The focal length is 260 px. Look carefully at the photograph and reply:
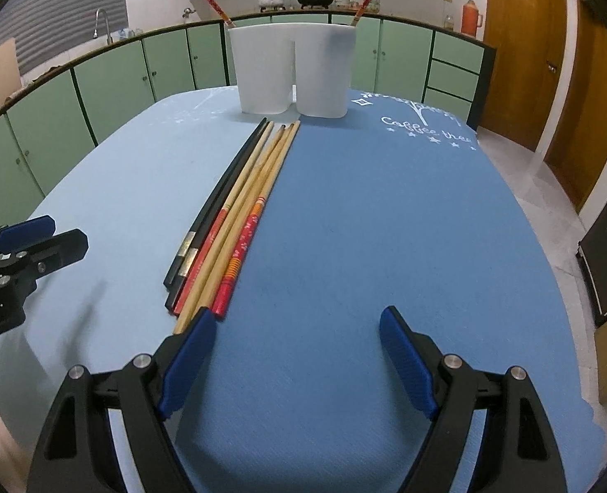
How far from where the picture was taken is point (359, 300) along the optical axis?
0.127 m

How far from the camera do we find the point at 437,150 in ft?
0.791

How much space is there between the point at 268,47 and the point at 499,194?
295 mm

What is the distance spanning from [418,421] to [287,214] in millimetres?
144

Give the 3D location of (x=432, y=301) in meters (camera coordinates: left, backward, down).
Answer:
(-0.072, -0.126, 0.031)

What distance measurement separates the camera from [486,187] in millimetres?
201

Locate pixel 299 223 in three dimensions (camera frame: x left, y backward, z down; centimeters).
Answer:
(0.3, -16.3, -1.5)

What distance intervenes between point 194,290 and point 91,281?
0.295ft

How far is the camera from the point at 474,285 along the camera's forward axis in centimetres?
13.1

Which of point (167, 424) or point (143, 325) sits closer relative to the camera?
point (167, 424)

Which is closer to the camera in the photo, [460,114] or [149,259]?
[149,259]

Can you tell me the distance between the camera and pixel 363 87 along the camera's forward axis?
62.58 inches

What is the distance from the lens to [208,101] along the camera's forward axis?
13.64 inches

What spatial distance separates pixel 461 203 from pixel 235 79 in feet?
7.631

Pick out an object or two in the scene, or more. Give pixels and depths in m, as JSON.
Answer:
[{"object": "white holder", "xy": [293, 72], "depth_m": 0.258}, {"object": "darker blue mat", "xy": [400, 223], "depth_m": 0.164}, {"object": "chopsticks", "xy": [231, 219], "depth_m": 0.158}, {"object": "desk", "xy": [380, 244], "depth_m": 0.152}]

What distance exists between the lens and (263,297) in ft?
0.421

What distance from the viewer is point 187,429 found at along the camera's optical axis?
82 mm

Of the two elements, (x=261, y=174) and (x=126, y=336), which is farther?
(x=261, y=174)
